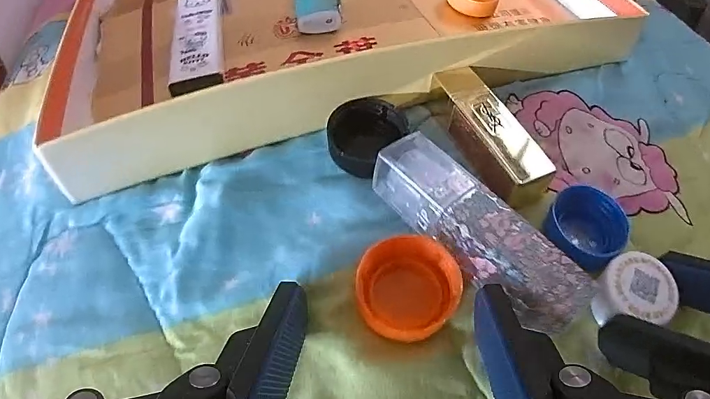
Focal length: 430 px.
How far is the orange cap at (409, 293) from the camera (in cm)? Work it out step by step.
Actual size ≈ 3.2 cm
Opposite edges: (409, 235), (409, 342)
Size in pixels = 342 - 235 = 107 px
Depth = focal length * actual size / size in pixels = 430 * 3.2 / 107 = 12.9 cm
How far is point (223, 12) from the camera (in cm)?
21.5
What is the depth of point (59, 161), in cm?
11.7
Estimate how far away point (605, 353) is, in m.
0.113
